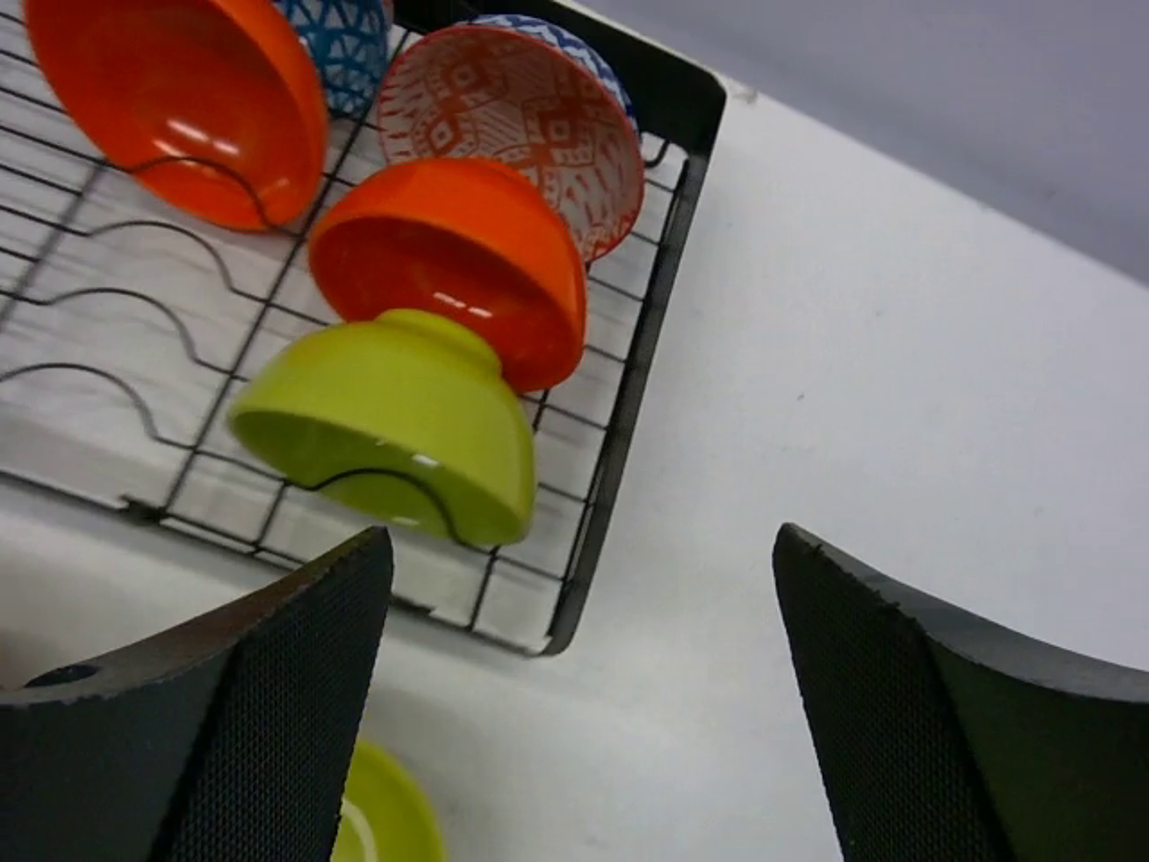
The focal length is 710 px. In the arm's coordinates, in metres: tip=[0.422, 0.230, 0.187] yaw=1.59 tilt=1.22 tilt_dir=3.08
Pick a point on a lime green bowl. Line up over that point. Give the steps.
Lime green bowl: at (388, 413)
Where the gripper would land: (492, 608)
Error right in the picture ≈ -0.045 m
Error up in the picture ≈ 0.044 m
Picture right, in the arm's axes = (cos(yaw), sin(yaw)) = (cos(1.59), sin(1.59)) = (-0.019, 1.000)
Picture up, in the arm's axes = (-sin(yaw), cos(yaw)) = (-1.000, -0.019)
Move = error right * picture right + error up * picture up = -0.045 * (-0.019, 1.000) + 0.044 * (-1.000, -0.019) = (-0.043, -0.046) m
New position = tip + move = (0.422, 0.230) + (-0.043, -0.046) = (0.379, 0.184) m
Distance to move = sqrt((-0.043)^2 + (-0.046)^2) = 0.063 m
Lined up already (within 0.02 m)? 0.063 >= 0.02, so no
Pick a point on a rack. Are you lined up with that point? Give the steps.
Rack: at (140, 309)
Where the gripper would land: (492, 608)
Error right in the picture ≈ -0.160 m
Error up in the picture ≈ 0.121 m
Picture right, in the arm's axes = (cos(yaw), sin(yaw)) = (cos(1.59), sin(1.59)) = (-0.019, 1.000)
Picture up, in the arm's axes = (-sin(yaw), cos(yaw)) = (-1.000, -0.019)
Move = error right * picture right + error up * picture up = -0.160 * (-0.019, 1.000) + 0.121 * (-1.000, -0.019) = (-0.118, -0.162) m
New position = tip + move = (0.422, 0.230) + (-0.118, -0.162) = (0.304, 0.068) m
Distance to move = sqrt((-0.118)^2 + (-0.162)^2) = 0.200 m
Lined up (within 0.02 m)? 0.200 >= 0.02, so no
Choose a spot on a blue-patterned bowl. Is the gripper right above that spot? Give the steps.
Blue-patterned bowl: at (342, 31)
Where the gripper would land: (492, 608)
Error right in the picture ≈ -0.081 m
Error up in the picture ≈ 0.214 m
Picture right, in the arm's axes = (cos(yaw), sin(yaw)) = (cos(1.59), sin(1.59)) = (-0.019, 1.000)
Picture up, in the arm's axes = (-sin(yaw), cos(yaw)) = (-1.000, -0.019)
Move = error right * picture right + error up * picture up = -0.081 * (-0.019, 1.000) + 0.214 * (-1.000, -0.019) = (-0.212, -0.085) m
New position = tip + move = (0.422, 0.230) + (-0.212, -0.085) = (0.210, 0.145) m
Distance to move = sqrt((-0.212)^2 + (-0.085)^2) = 0.228 m
Lined up (within 0.02 m)? 0.228 >= 0.02, so no
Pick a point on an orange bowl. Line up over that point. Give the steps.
Orange bowl: at (201, 81)
Where the gripper would land: (492, 608)
Error right in the picture ≈ -0.139 m
Error up in the picture ≈ 0.207 m
Picture right, in the arm's axes = (cos(yaw), sin(yaw)) = (cos(1.59), sin(1.59)) = (-0.019, 1.000)
Picture up, in the arm's axes = (-sin(yaw), cos(yaw)) = (-1.000, -0.019)
Move = error right * picture right + error up * picture up = -0.139 * (-0.019, 1.000) + 0.207 * (-1.000, -0.019) = (-0.204, -0.143) m
New position = tip + move = (0.422, 0.230) + (-0.204, -0.143) = (0.218, 0.087) m
Distance to move = sqrt((-0.204)^2 + (-0.143)^2) = 0.249 m
Lined up already (within 0.02 m)? 0.249 >= 0.02, so no
